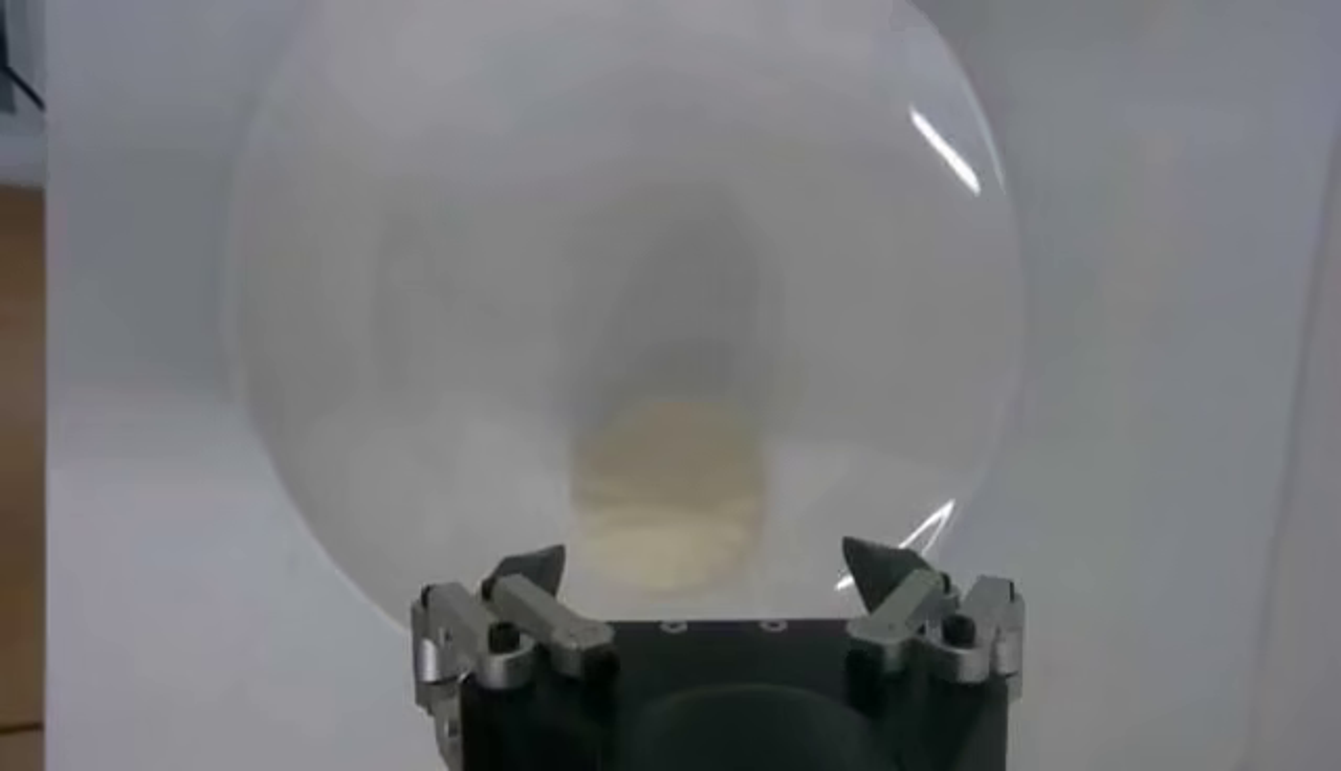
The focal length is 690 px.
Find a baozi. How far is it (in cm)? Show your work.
Location: (667, 497)
Edge pixels: (668, 399), (668, 593)
Size in pixels = 593 - 399 = 194 px
Physical size ≈ 8.5 cm
Depth = focal length × physical size / size in pixels = 690 × 8.5 / 194 = 30.2 cm
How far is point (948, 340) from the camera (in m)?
0.307
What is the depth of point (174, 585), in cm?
25.9
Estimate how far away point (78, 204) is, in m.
0.241
